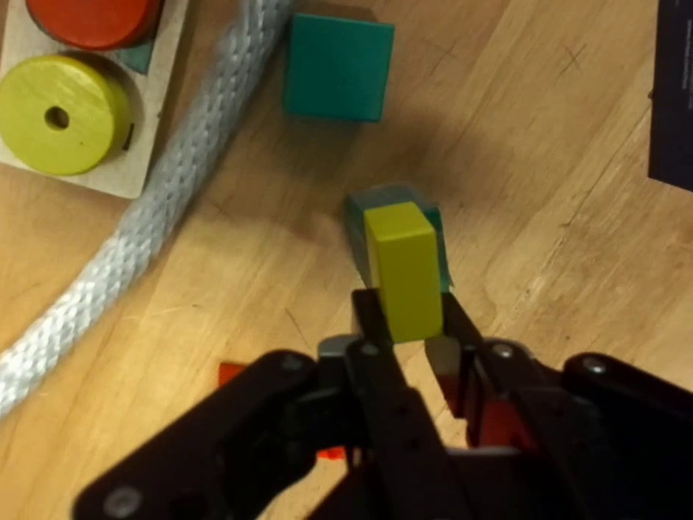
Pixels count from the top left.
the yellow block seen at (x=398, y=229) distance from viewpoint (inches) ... 6
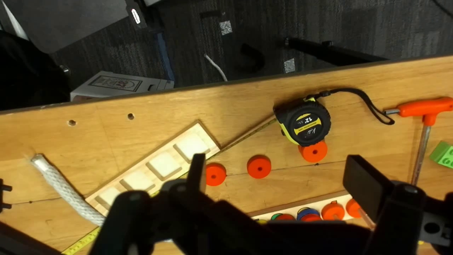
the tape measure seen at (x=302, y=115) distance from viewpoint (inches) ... 13
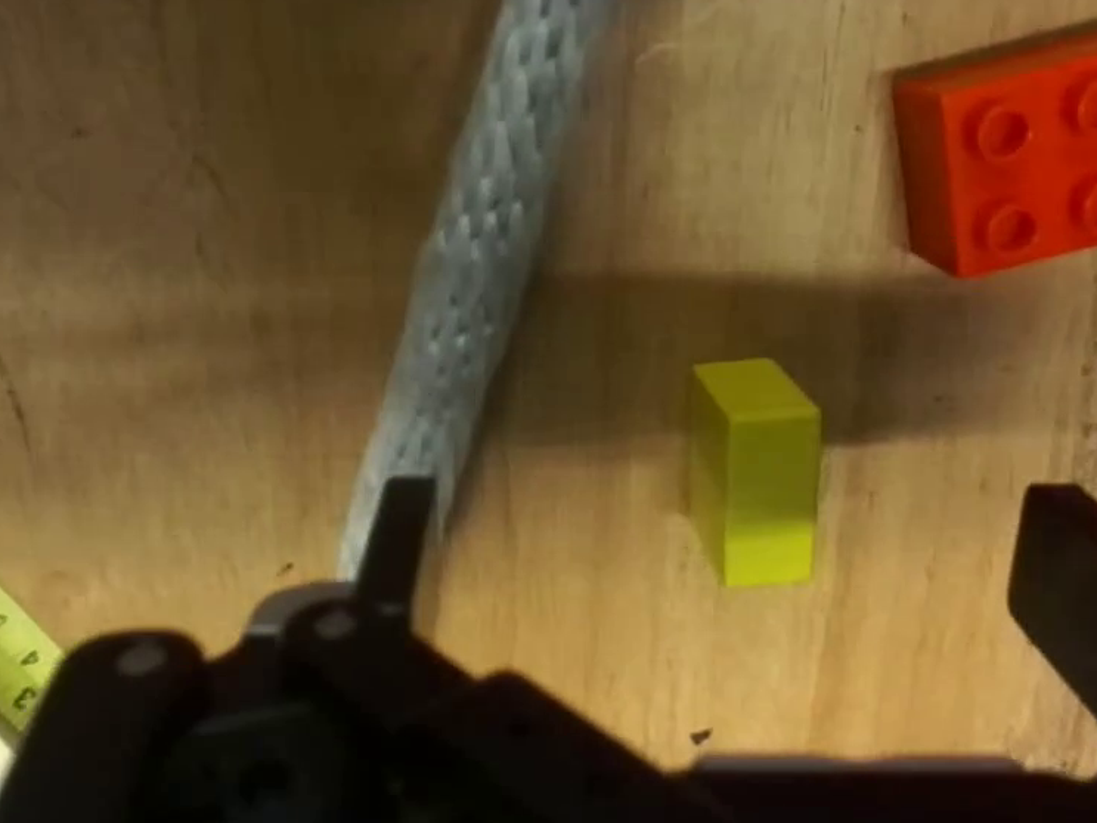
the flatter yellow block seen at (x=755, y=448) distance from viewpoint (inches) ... 7
